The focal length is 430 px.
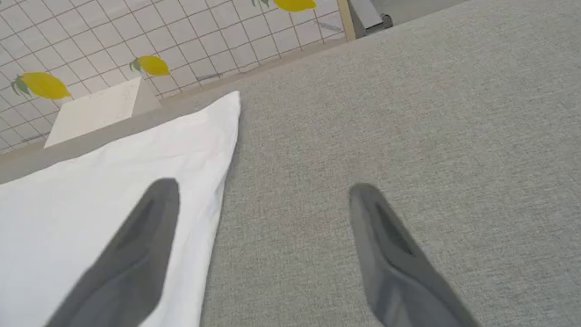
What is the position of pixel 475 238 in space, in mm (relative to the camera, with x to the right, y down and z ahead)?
(95, 39, 234)

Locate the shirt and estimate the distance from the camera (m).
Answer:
[38, 261], 0.323 m

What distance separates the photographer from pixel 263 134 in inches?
13.51

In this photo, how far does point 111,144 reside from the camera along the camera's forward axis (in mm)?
401

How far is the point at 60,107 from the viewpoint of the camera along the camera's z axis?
99.5cm

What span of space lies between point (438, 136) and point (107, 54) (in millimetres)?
821

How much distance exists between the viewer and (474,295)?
216 mm

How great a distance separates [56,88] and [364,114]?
879 millimetres

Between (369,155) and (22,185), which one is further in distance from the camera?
(22,185)

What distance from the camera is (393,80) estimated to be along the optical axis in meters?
0.34

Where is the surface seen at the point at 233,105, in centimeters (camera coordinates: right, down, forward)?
(-4.9, -5.0, 37.3)

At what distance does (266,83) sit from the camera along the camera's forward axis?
39.6cm

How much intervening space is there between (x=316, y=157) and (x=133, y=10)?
698 mm

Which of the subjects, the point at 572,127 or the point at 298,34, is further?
the point at 298,34

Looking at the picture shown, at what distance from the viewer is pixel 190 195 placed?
1.021ft

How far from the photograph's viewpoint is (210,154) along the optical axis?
342 mm

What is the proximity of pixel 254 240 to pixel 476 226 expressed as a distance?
0.13m

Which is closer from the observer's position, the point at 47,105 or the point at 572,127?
the point at 572,127
